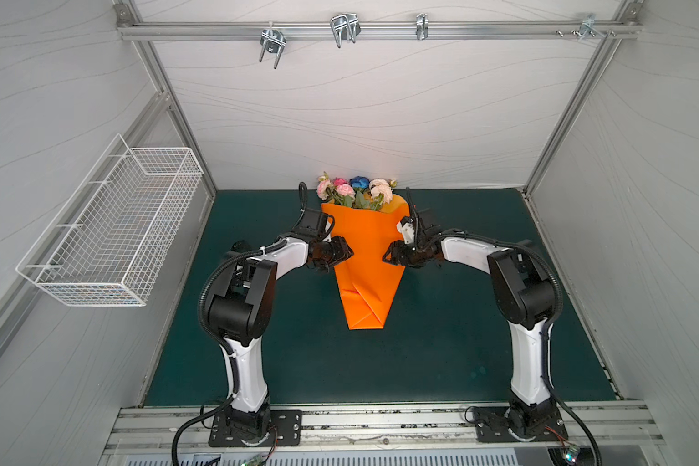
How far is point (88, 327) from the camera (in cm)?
68.7
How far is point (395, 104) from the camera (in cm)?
100.1
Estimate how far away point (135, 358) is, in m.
0.834
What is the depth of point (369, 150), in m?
1.140
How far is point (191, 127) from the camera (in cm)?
105.6
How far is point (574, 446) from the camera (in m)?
0.732
